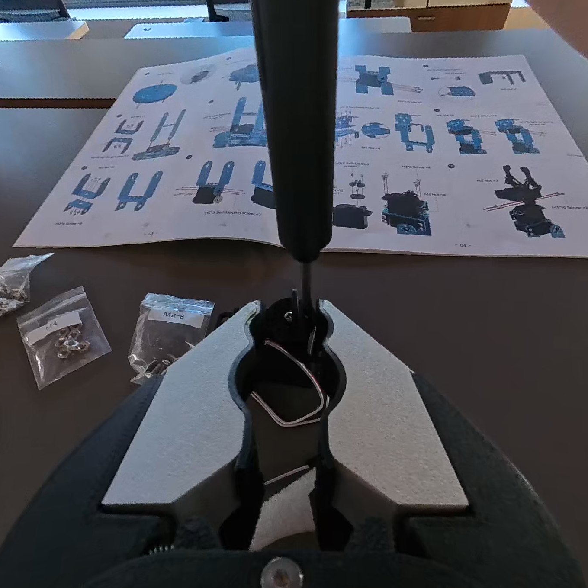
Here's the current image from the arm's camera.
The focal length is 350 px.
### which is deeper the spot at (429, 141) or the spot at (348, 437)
the spot at (429, 141)

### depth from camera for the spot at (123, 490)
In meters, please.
roughly 0.062m

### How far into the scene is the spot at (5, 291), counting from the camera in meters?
roughly 0.221m

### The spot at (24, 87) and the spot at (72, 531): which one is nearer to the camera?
the spot at (72, 531)

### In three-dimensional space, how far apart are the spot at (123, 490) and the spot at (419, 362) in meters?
roughly 0.154m

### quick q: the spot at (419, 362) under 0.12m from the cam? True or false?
false

